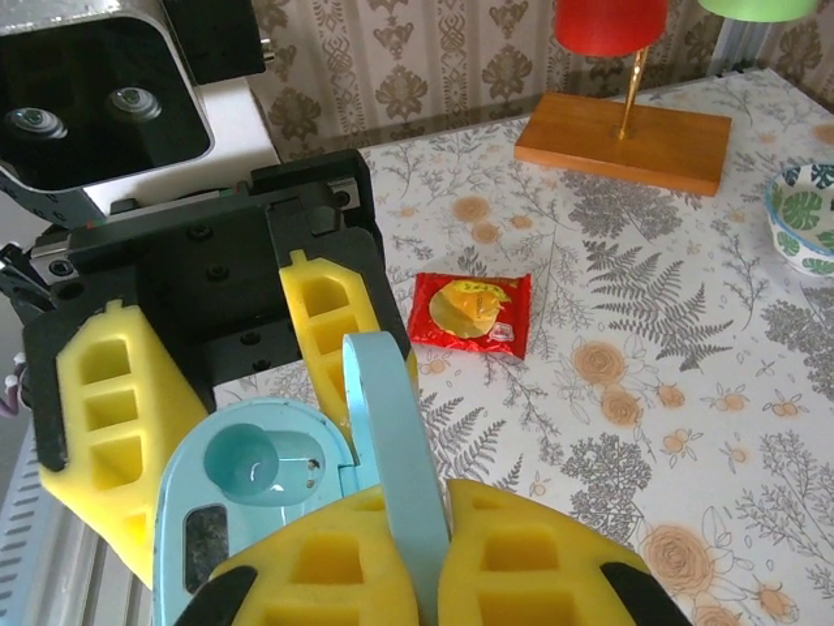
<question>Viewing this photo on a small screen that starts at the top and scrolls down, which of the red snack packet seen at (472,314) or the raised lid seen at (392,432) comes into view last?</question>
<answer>the raised lid</answer>
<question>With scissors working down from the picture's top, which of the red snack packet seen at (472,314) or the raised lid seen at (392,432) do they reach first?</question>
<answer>the red snack packet</answer>
